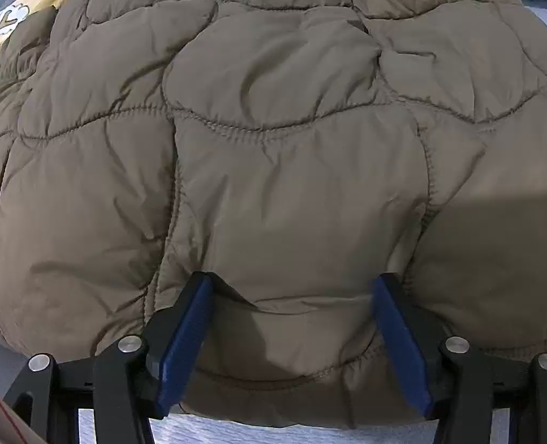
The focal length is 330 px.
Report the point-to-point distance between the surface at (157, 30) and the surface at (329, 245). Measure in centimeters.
~13.7cm
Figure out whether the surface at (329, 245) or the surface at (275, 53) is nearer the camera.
the surface at (329, 245)
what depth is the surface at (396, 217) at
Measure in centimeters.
~10.7cm
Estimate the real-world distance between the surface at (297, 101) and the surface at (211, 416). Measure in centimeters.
~13.1cm
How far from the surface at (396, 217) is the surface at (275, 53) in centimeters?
~8.6cm
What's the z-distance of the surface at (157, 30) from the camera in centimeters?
~14.3cm
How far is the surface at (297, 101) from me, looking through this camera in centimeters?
~12.4cm
